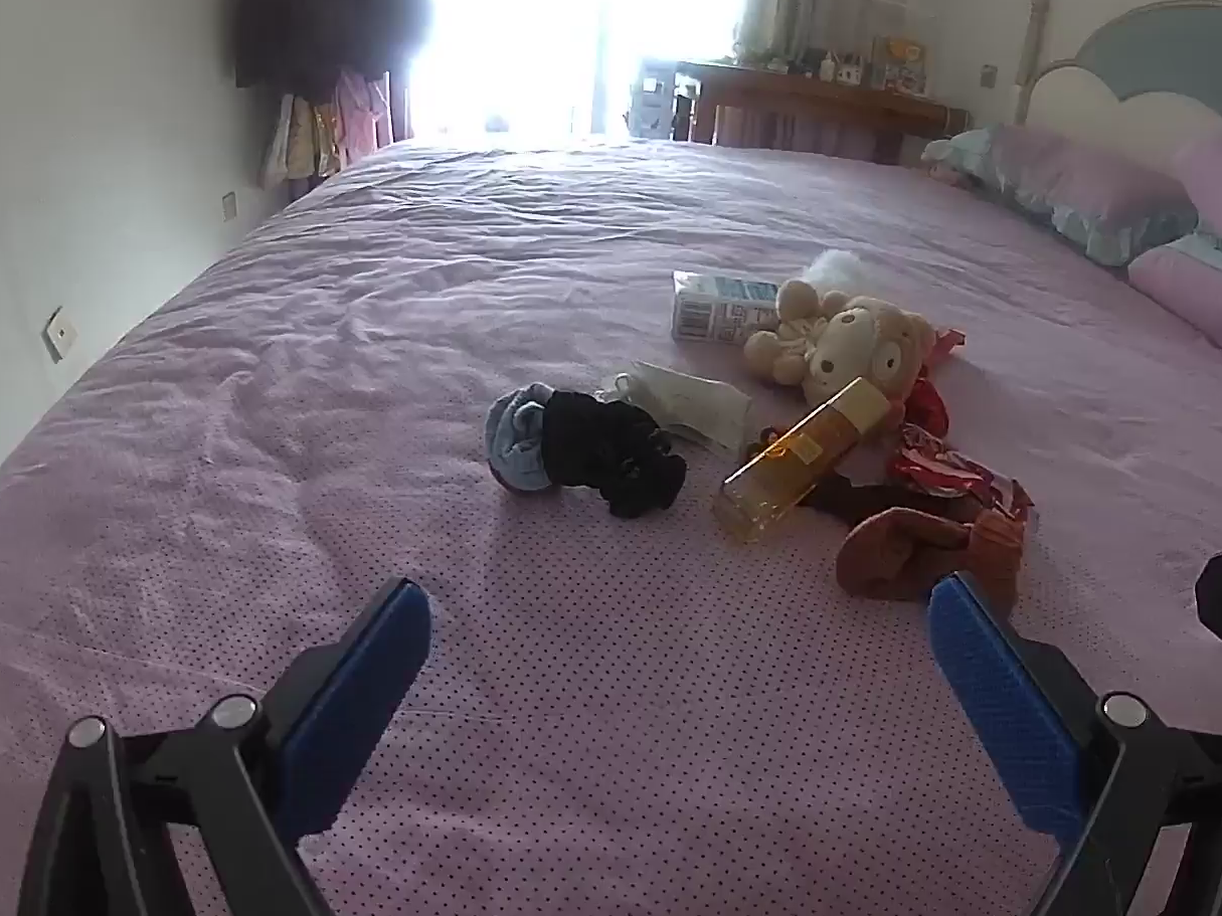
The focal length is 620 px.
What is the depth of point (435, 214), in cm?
72.3
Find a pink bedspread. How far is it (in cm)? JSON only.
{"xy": [376, 361], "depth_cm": 39.7}
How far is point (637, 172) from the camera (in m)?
1.07
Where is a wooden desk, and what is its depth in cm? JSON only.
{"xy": [819, 105], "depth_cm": 204.2}
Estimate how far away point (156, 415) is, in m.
0.30
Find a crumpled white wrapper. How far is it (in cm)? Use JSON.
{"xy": [693, 406], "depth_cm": 35.6}
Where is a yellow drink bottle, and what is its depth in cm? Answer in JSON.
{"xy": [804, 456], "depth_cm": 30.5}
